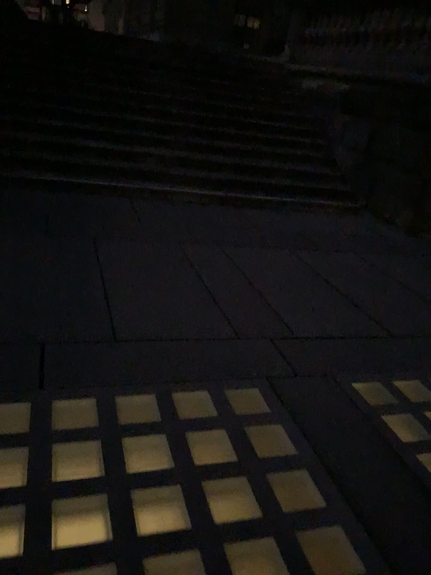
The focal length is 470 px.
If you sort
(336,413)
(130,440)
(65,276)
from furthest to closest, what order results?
(65,276) > (336,413) > (130,440)

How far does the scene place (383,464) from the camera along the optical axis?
2055 millimetres

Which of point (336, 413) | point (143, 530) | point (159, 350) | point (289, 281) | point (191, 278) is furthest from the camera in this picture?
point (289, 281)

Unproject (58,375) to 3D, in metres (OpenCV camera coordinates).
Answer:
(-0.74, 0.44, 2.25)

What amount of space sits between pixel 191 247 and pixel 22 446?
257cm

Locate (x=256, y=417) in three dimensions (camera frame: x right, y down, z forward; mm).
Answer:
(191, 633, 2201)

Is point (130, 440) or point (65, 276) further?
point (65, 276)

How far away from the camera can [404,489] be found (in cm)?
194

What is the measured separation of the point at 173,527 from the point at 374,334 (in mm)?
2063

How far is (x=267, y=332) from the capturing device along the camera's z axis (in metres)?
2.98

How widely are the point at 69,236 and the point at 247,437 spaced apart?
2.52 m

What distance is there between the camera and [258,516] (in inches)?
67.6

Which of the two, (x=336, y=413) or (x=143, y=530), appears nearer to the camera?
(x=143, y=530)

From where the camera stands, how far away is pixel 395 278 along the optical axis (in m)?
4.30

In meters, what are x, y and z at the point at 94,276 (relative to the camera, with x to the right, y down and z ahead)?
(-0.83, -0.03, 3.28)

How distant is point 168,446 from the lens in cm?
195

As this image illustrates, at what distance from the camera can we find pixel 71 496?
1651 millimetres

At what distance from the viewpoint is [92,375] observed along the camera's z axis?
7.52ft

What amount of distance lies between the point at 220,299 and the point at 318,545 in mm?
1875

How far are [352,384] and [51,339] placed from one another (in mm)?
1637

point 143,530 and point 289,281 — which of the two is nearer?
point 143,530

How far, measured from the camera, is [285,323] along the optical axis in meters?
3.14

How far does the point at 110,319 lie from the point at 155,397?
2.41 ft
